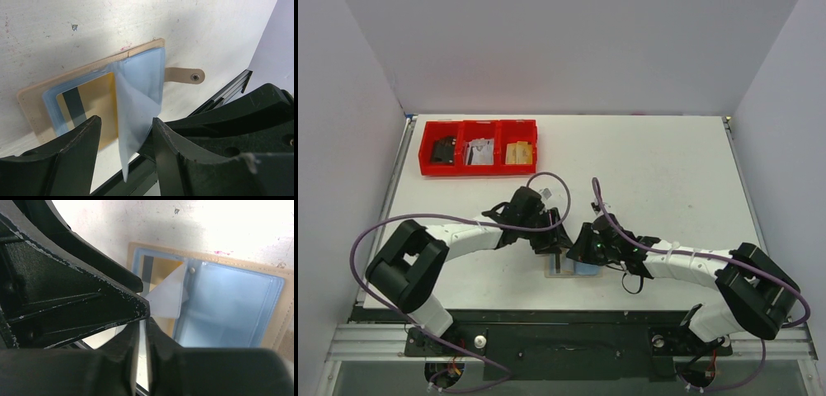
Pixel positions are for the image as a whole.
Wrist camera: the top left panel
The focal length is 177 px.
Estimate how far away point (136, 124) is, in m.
0.176
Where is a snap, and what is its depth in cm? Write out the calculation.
Location: (184, 75)
Opposite edges: (165, 74), (205, 77)
Size in pixels = √((205 − 165)² + (77 − 74)²) = 40 px
Actual size ≈ 5.2 cm
Depth = focal length × actual size / size in pixels = 177 × 5.2 / 40 = 23.0 cm
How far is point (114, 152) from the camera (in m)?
0.246
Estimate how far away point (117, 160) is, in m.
0.262
